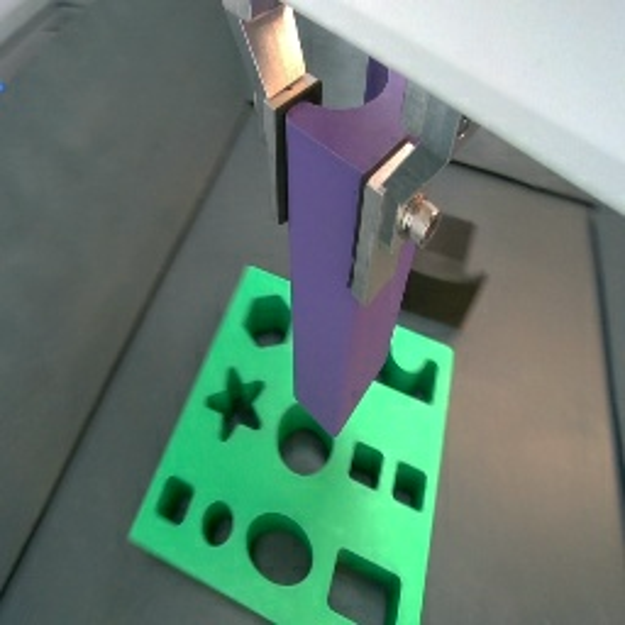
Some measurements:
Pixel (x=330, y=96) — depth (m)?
0.634 m.
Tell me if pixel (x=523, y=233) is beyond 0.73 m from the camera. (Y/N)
N.
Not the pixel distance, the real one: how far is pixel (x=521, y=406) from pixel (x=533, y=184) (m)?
0.300 m.
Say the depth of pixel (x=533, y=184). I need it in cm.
58.1 cm.
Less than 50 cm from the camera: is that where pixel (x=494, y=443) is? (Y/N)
Y.
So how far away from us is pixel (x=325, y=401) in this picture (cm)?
22.7 cm.
